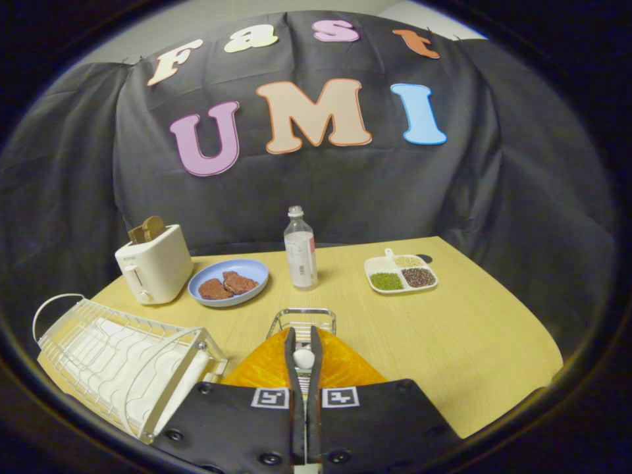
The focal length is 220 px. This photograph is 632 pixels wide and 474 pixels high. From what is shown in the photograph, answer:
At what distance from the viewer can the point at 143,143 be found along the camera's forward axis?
58.7cm

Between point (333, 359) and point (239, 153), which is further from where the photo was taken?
point (239, 153)

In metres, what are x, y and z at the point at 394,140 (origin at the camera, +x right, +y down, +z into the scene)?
(0.264, -0.370, 0.622)

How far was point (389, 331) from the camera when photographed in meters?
0.309

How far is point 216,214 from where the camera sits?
0.720 metres

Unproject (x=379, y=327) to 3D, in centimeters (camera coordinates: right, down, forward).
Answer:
(10.9, 17.2, 32.2)

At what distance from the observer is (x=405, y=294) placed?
39.3 centimetres

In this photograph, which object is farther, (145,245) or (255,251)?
(255,251)

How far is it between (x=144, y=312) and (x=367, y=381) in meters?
0.561

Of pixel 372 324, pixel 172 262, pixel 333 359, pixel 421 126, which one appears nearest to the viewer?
pixel 333 359

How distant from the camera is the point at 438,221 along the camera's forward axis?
0.712 meters

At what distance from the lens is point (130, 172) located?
628 millimetres

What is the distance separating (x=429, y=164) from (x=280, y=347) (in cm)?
77.0

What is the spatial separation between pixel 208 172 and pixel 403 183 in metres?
0.673

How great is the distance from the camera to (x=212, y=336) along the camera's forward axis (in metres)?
0.324

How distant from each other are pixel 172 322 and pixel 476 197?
1.065 metres

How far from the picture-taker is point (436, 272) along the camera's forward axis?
0.445 metres

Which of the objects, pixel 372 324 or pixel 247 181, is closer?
pixel 372 324

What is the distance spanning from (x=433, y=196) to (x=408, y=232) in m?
0.177

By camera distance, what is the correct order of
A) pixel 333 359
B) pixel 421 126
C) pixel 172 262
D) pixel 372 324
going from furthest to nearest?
pixel 421 126 → pixel 172 262 → pixel 372 324 → pixel 333 359

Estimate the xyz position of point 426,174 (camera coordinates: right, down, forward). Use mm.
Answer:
(389, -251, 655)

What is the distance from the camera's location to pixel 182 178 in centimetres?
66.2

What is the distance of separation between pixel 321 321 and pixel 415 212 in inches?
22.02
